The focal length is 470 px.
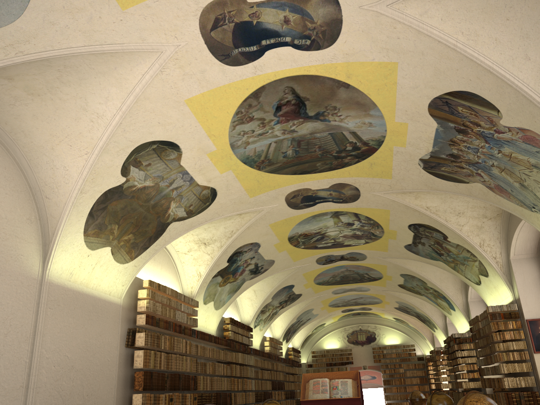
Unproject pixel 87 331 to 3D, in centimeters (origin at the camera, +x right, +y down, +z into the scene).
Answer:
(-430, 282, 1103)

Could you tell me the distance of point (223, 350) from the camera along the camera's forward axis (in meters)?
18.9

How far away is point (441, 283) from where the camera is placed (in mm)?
22315

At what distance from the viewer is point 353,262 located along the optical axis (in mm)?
23146

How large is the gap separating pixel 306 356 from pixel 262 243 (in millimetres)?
25015

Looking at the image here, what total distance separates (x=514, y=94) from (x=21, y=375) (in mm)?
10461

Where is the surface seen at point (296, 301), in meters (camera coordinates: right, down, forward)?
(1.61, 5.45, 28.28)

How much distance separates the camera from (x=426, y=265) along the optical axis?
71.5 ft

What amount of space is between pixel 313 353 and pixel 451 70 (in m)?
34.0

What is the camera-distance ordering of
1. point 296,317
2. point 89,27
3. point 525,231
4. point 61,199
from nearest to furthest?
1. point 89,27
2. point 61,199
3. point 525,231
4. point 296,317

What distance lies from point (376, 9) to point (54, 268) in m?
8.18

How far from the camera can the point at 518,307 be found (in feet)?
48.3

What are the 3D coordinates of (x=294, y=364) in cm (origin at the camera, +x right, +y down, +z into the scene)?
(182, 1132, 3475)

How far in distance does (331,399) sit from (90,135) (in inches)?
285

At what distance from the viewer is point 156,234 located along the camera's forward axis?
42.5ft

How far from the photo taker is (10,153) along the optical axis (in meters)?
9.38

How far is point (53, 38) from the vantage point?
7.13 meters

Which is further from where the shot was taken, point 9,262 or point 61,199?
point 61,199

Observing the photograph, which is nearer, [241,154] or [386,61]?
[386,61]

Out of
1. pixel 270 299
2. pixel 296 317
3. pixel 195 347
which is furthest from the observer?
pixel 296 317

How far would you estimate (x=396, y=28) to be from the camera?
7.89 metres

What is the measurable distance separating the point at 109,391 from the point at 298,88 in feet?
28.2

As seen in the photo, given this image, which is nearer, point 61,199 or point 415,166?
point 61,199
